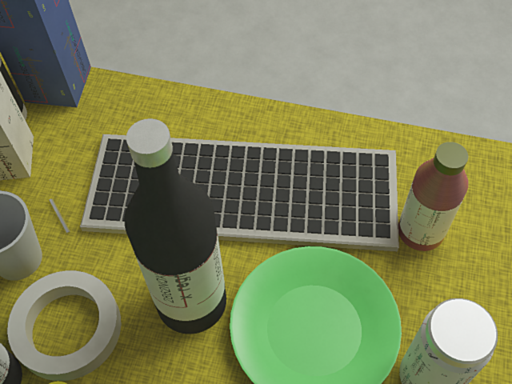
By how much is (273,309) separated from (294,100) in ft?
3.644

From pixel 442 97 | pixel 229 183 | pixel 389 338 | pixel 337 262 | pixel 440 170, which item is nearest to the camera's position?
pixel 440 170

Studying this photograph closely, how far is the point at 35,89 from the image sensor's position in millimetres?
842

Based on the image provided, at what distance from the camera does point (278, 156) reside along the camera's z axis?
31.43 inches

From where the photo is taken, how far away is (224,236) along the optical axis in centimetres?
75.0

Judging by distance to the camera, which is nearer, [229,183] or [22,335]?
[22,335]

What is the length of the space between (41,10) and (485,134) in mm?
1260

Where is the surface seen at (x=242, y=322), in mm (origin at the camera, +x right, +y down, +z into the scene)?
(-14, 135, 692)

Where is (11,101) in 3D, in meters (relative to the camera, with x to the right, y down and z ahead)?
(-0.280, -0.104, 0.767)

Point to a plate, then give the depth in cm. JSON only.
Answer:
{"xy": [315, 321], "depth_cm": 70.5}

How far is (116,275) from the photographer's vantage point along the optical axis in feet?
2.430

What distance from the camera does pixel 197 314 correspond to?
2.172ft

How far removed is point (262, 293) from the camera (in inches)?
28.11

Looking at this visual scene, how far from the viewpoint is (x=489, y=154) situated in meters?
0.814

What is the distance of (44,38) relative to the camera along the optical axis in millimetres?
757

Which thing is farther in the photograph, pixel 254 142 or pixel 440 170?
pixel 254 142

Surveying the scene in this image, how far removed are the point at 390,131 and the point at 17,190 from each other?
1.507 ft

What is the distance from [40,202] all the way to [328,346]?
14.71 inches
